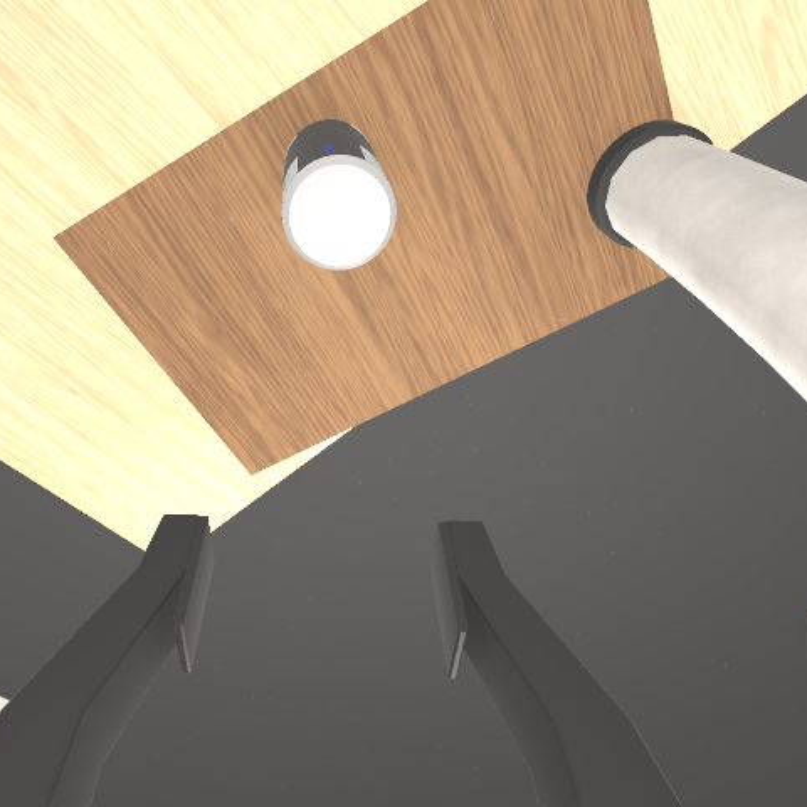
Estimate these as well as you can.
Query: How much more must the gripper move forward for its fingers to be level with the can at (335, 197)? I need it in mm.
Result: 248 mm
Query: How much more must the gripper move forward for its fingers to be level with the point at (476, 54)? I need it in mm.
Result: 376 mm
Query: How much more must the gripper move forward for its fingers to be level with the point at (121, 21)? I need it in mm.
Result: 365 mm
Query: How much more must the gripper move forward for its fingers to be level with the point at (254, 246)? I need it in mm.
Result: 366 mm
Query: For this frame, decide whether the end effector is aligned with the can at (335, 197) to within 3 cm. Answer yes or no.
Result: yes
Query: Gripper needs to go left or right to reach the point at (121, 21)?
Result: left
